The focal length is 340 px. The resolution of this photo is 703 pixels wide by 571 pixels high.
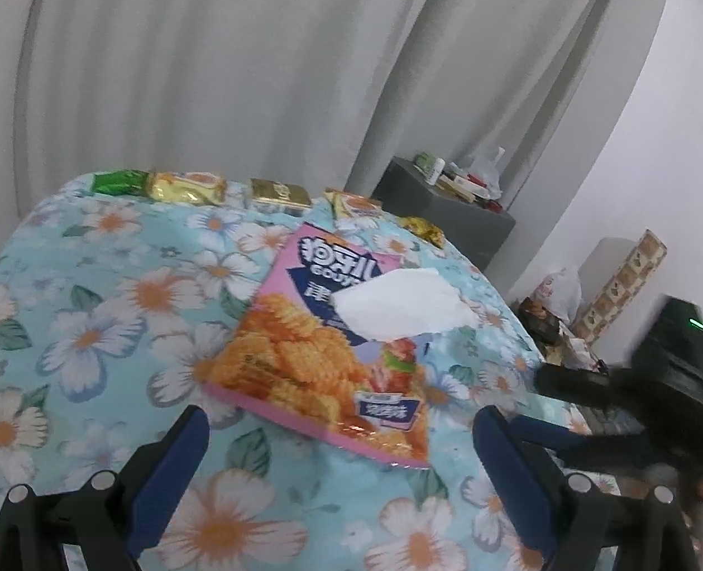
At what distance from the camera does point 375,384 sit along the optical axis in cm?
23.1

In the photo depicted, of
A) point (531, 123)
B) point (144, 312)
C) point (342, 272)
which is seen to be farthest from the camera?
point (531, 123)

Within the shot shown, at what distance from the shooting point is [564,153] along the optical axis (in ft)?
4.264

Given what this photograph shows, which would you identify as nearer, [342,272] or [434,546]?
[434,546]

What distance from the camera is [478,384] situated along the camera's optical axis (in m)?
0.284

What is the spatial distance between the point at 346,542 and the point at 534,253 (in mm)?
1594

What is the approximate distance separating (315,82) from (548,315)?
4.580 feet

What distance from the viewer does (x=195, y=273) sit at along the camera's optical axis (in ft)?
0.830

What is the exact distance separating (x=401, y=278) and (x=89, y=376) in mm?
281

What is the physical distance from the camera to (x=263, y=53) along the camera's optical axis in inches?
35.63

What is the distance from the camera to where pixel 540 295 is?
1604 millimetres

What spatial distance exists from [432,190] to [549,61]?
3.192ft

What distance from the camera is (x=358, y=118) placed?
41.88 inches

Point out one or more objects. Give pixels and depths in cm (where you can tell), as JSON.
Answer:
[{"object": "grey cabinet", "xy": [443, 222]}, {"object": "white tissue", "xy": [404, 303], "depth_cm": 31.8}, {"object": "flowered tablecloth", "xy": [114, 334], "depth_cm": 18.0}]

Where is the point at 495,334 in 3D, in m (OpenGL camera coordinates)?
(0.163, -0.052, -0.365)

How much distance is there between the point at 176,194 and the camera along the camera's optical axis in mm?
339

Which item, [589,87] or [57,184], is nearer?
[57,184]

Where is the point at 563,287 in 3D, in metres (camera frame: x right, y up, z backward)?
(1.108, 0.016, -1.571)
